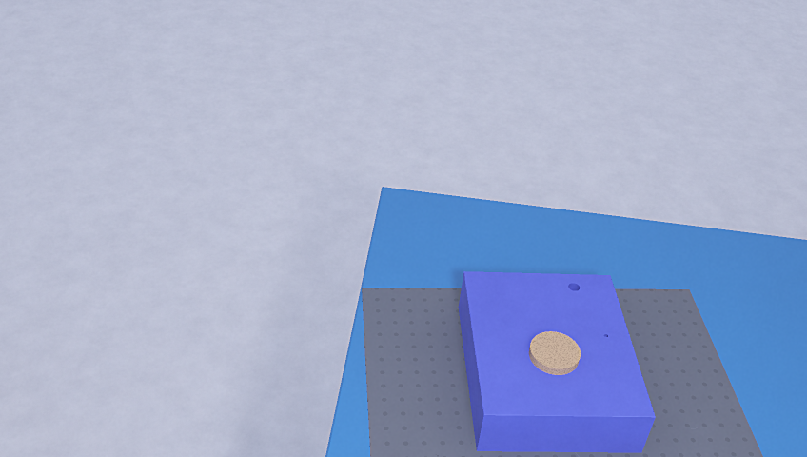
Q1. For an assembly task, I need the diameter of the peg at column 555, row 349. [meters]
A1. 0.048

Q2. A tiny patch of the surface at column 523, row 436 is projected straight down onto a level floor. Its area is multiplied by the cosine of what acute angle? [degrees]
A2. 90

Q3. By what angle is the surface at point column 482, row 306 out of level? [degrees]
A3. 0

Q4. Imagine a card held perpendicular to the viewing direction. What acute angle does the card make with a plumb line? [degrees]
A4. 40

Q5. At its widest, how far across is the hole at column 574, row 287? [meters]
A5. 0.012

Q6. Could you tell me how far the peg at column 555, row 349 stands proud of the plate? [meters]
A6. 0.009

